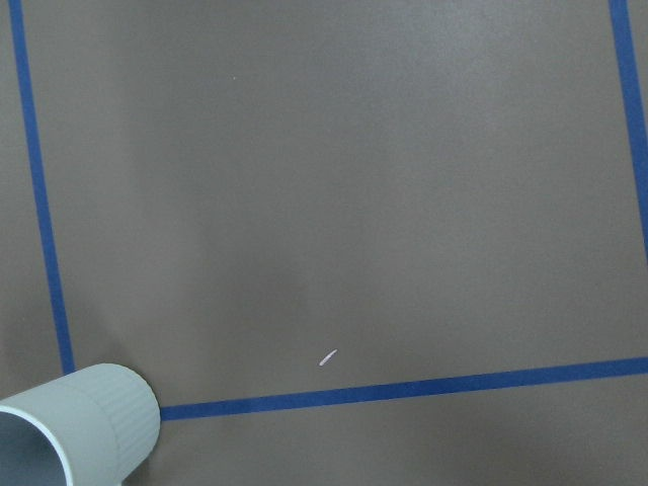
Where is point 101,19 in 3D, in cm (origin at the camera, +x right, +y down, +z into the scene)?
(-15.8, -15.7, 33.0)

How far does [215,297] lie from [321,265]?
77 millimetres

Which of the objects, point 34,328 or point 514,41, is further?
point 34,328

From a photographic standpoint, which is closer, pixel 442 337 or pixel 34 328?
pixel 442 337

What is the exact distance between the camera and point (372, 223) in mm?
303

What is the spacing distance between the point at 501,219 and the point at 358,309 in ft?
0.35

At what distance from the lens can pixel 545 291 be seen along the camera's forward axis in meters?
0.29

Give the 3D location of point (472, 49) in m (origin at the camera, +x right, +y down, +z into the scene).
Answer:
(0.092, -0.120, 0.292)

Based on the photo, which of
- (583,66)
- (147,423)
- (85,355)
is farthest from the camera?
(85,355)

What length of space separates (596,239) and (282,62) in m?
0.23

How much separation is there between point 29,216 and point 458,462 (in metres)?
0.34

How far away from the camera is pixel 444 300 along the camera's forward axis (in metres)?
0.30

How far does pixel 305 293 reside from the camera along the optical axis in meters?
0.31

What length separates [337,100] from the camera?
1.001 feet

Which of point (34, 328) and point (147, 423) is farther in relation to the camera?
point (34, 328)

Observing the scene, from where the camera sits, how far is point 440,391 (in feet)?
0.98

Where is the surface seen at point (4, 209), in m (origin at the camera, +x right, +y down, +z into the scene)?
(-0.236, -0.024, 0.343)

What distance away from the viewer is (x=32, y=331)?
34.1cm

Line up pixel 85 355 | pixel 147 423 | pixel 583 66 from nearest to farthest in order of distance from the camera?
pixel 583 66 < pixel 147 423 < pixel 85 355

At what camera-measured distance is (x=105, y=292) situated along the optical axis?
332 millimetres

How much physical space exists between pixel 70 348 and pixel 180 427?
0.325 ft

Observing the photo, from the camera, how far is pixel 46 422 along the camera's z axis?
0.24 metres

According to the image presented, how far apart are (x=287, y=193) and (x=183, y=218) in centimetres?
7.4
